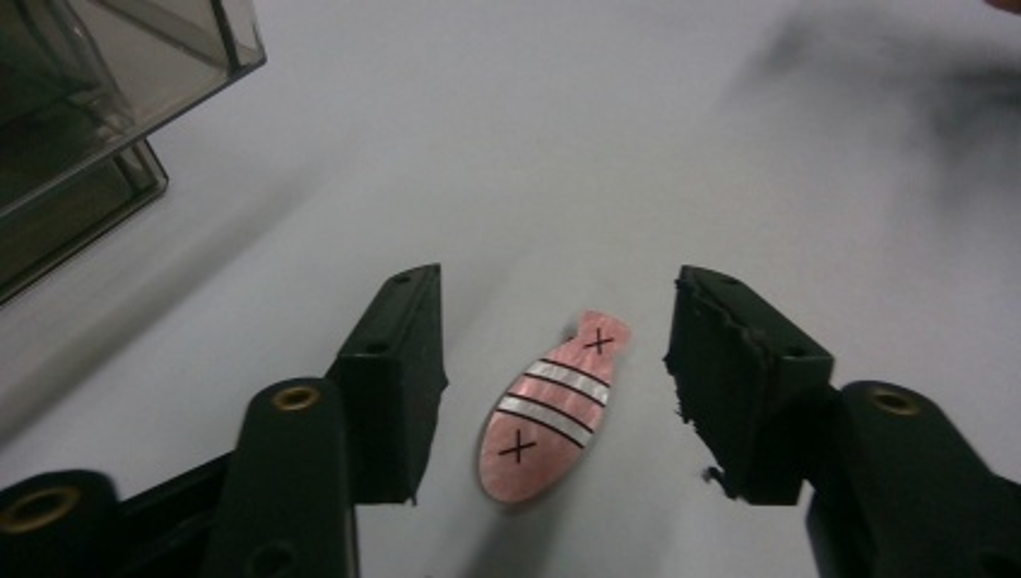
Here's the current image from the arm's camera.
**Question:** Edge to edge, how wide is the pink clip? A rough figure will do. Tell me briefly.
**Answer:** 1 in wide.

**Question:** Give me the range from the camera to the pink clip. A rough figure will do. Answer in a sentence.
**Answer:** It's roughly 5 in from the lens.

